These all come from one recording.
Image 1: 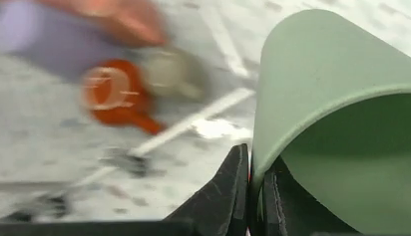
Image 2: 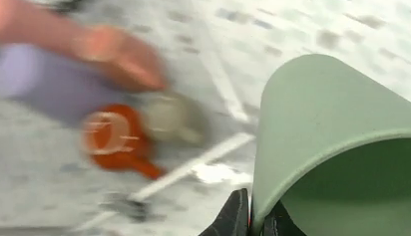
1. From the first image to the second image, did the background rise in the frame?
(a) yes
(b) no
b
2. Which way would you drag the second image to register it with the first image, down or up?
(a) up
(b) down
a
